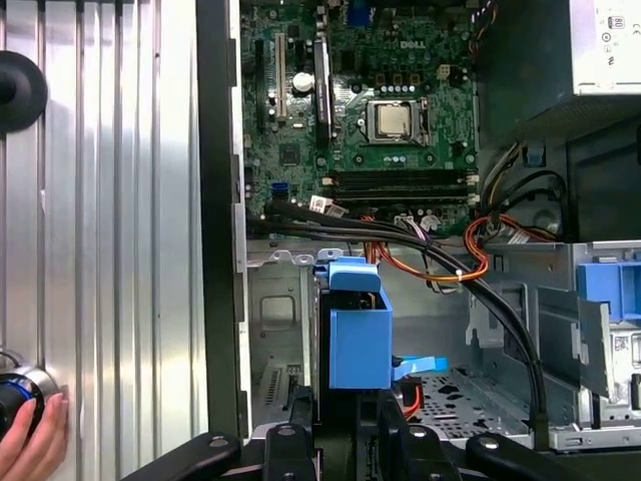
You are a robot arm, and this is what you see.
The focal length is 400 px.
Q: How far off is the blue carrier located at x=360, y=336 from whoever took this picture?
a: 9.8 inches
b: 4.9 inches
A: b
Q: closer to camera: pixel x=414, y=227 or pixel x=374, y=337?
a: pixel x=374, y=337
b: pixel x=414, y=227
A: a
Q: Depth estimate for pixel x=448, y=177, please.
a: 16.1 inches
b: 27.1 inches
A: a
